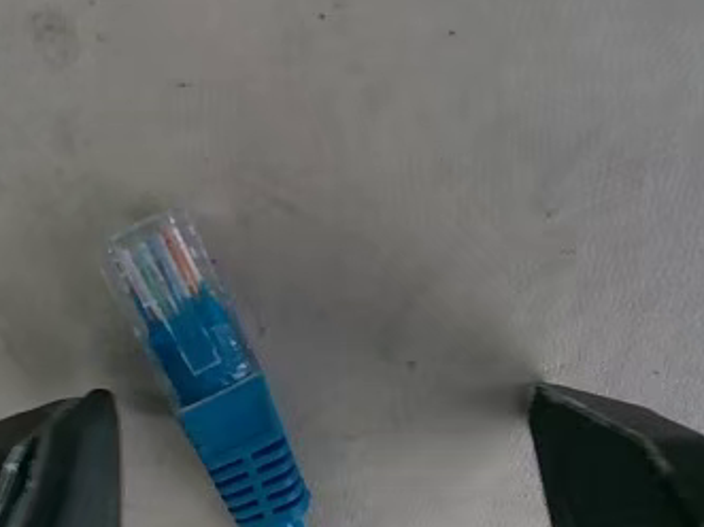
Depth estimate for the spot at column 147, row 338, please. 9.5 cm.
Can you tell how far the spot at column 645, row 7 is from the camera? 10.0 cm.
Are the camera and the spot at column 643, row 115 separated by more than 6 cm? Yes.
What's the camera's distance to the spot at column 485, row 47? 9.8 cm.
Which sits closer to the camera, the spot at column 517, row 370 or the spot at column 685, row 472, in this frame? The spot at column 685, row 472.
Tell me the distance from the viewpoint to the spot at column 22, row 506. 6.4 cm.
